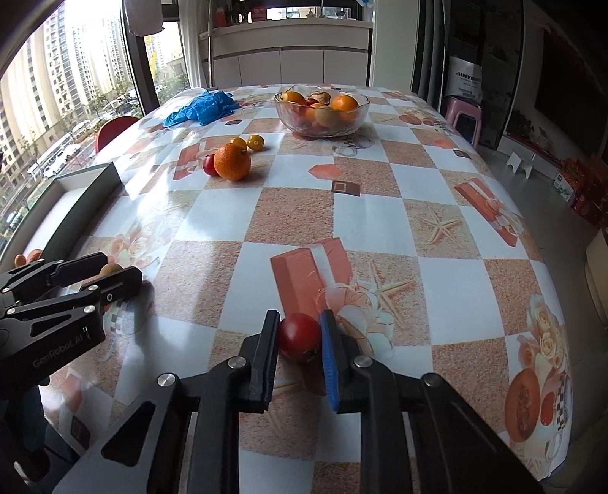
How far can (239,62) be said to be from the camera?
3.655 feet

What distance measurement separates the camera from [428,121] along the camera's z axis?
12.40 inches

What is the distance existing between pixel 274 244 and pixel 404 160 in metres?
0.19

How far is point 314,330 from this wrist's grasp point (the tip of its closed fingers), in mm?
22

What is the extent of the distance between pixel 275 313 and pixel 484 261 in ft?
0.54

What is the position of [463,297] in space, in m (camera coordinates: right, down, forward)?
(0.112, 0.026, 0.129)

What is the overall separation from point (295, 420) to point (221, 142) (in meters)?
0.31

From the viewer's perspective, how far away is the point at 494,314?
0.12m

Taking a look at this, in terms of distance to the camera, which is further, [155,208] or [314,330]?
[155,208]

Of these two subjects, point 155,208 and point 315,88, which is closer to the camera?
point 155,208

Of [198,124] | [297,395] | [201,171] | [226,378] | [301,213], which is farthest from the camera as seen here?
[198,124]

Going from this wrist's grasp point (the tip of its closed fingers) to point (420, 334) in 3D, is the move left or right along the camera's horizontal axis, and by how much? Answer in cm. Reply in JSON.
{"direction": "right", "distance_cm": 7.1}

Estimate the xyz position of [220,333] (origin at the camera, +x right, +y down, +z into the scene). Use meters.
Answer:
(-0.044, 0.043, 0.124)

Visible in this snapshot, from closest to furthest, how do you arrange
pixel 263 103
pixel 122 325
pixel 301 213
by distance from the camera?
pixel 122 325, pixel 301 213, pixel 263 103

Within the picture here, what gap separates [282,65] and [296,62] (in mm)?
97

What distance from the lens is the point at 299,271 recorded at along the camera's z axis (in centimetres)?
14.8

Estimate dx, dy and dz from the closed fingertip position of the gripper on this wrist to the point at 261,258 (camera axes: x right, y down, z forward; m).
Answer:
(-0.026, -0.037, 0.026)

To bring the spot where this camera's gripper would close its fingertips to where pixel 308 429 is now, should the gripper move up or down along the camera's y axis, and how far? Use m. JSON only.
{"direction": "down", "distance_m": 0.047}

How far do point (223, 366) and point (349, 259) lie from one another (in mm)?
107

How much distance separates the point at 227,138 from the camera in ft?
0.92

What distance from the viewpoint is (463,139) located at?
10.98 inches

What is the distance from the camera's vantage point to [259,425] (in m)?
0.09

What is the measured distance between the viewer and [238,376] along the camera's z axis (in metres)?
0.07

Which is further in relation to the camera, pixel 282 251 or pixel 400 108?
pixel 400 108

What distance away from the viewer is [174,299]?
138 mm

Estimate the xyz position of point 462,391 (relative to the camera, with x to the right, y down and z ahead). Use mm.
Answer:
(94, 76, 93)

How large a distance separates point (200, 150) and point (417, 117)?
1.211ft
